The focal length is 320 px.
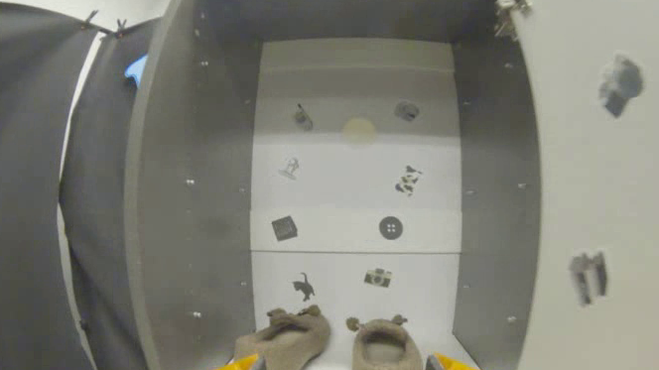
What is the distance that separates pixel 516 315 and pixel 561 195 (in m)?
0.16

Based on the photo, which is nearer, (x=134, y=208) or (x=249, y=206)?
(x=134, y=208)

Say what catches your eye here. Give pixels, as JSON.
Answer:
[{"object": "cabinet door", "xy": [652, 203]}]

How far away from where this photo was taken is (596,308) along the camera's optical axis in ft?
0.45

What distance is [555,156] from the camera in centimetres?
21.4

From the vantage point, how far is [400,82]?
0.56 meters

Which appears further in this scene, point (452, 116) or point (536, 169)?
point (452, 116)

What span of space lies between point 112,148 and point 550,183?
97.6 cm

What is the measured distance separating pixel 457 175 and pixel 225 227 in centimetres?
37.1

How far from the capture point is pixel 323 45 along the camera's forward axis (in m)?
0.58

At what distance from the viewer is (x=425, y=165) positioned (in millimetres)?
519

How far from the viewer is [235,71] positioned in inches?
17.74

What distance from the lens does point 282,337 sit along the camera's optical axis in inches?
13.25

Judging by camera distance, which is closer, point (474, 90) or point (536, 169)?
point (536, 169)

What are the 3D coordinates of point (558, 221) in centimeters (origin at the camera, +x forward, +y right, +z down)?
(20.3, 17.4, 2.3)

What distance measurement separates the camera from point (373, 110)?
54.7cm

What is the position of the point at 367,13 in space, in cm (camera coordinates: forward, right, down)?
(46.1, 5.6, -32.8)

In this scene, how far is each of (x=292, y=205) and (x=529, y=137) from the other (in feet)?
1.20
